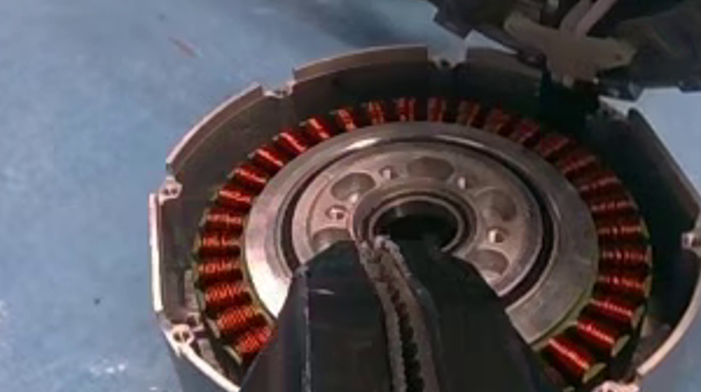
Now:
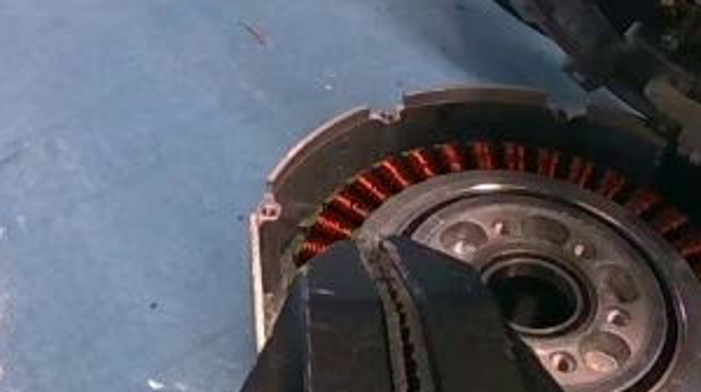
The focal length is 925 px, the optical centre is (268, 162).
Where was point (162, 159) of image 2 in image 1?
[101, 171]
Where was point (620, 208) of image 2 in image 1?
[504, 140]
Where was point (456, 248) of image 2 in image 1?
[352, 200]
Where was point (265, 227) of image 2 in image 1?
[166, 205]
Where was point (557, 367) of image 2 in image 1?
hidden
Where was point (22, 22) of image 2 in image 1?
out of view
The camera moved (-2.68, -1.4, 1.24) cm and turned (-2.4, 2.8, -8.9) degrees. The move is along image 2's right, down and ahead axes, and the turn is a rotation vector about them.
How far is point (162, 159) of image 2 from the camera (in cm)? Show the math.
In image 1: (101, 171)
Lens distortion: small
Without the rotation = (101, 171) rotated by (2.4, -2.8, 8.9) degrees = (57, 103)
Parallax in x = 57 - 162 = -105 px
Pixels from centre = 57 - 268 = -211 px
Depth = (focal length * move right - pixels from centre * move ahead) / parallax = (925 * (-2.68) - (-211) * 1.24) / (-105) = (-2479 - (-261.64)) / (-105) = -2217.36 / (-105) = 21.1 cm
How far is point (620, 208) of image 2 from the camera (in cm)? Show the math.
In image 1: (504, 140)
Lens distortion: small
Without the rotation = (504, 140) rotated by (2.4, -2.8, 8.9) degrees = (460, 135)
Parallax in x = 460 - 620 = -160 px
Pixels from centre = 460 - 268 = 192 px
Depth = (focal length * move right - pixels from centre * move ahead) / parallax = (925 * (-2.68) - 192 * 1.24) / (-160) = (-2479 - 238.08) / (-160) = -2717.08 / (-160) = 17.0 cm
